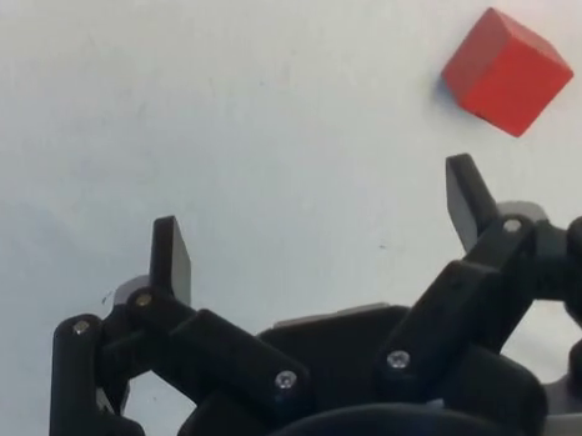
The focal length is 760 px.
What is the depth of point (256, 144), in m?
0.527
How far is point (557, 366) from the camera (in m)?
0.662
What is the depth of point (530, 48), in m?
0.430
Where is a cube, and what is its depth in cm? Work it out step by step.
Position in the image: (505, 71)
Endpoints: (461, 43), (546, 105)
Apparent span = sqrt((546 - 461)^2 + (105 - 43)^2) = 105 px
Real span: about 6.6 cm
Distance = focal length * real span / apparent span = 760 * 6.6 / 105 = 47.8 cm
